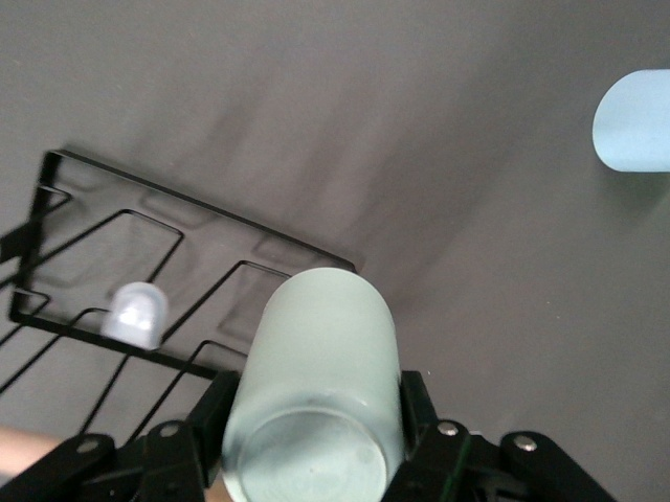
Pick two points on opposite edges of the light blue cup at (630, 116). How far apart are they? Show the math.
Physical span ~ 7.3 cm
Edges: (630, 73), (630, 172)
Span in pixels = 172 - 73 = 99 px
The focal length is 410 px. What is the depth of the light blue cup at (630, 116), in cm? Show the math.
Distance = focal length * physical span / span in pixels = 410 * 7.3 / 99 = 30.2 cm
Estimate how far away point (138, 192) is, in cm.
28.5
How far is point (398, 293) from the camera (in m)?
0.333
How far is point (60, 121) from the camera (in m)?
0.266
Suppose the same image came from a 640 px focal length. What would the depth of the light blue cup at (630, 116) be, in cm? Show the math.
Distance = focal length * physical span / span in pixels = 640 * 7.3 / 99 = 47.2 cm
